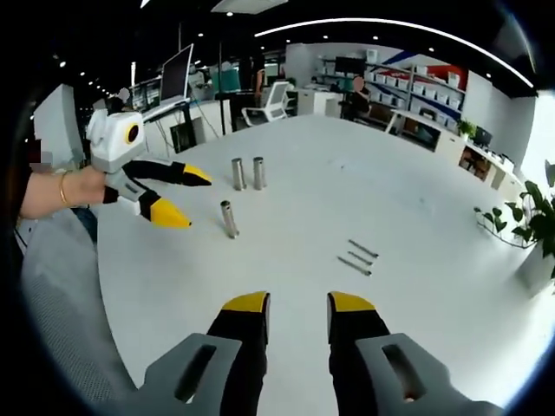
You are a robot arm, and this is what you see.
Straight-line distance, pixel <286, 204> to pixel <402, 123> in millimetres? about 4993 mm
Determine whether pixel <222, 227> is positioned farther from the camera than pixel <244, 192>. no
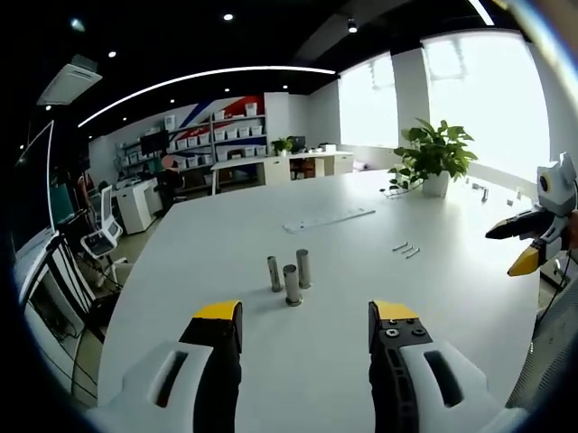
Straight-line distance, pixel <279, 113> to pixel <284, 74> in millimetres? about 1249 mm
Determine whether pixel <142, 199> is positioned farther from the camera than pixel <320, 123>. no
